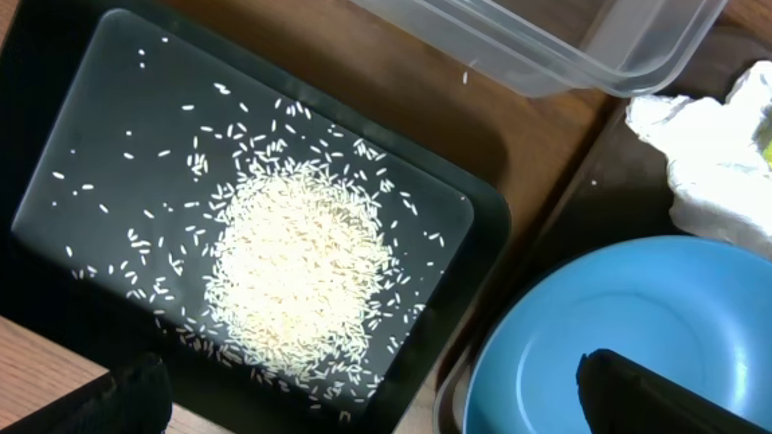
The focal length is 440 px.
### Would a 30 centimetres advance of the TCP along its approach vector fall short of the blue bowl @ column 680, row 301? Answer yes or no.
No.

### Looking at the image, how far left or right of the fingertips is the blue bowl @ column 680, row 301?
18.5 centimetres to the right.

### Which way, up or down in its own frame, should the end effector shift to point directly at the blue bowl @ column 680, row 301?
Down.

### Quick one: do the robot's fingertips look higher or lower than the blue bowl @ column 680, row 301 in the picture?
Lower.

